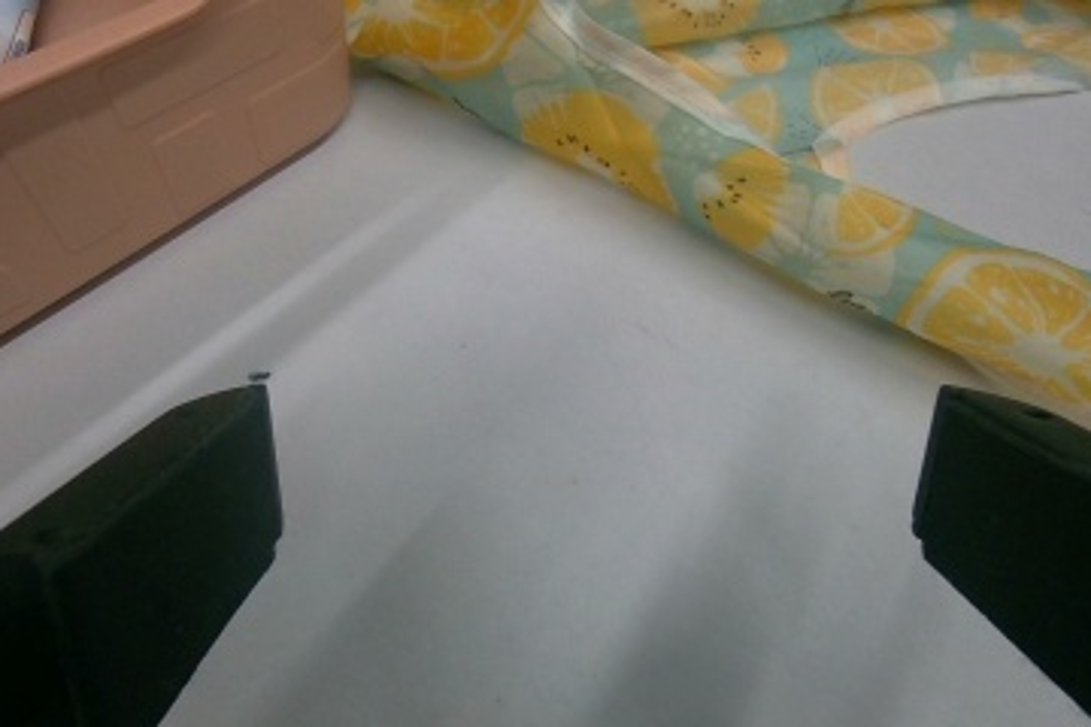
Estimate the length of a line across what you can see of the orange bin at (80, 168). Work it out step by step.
Physical size ≈ 4.6 cm
Edge pixels: (25, 55), (144, 246)
Size in the image = sqrt((144 - 25)^2 + (246 - 55)^2) = 225 px
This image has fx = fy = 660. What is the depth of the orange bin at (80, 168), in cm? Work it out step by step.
Distance = focal length * physical size / size in the image = 660 * 4.6 / 225 = 13.5 cm
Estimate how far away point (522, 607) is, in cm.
12.0
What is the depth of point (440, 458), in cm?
13.5
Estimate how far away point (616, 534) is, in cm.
12.9
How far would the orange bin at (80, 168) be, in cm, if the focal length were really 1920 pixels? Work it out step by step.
Distance = focal length * physical size / size in the image = 1920 * 4.6 / 225 = 39.3 cm
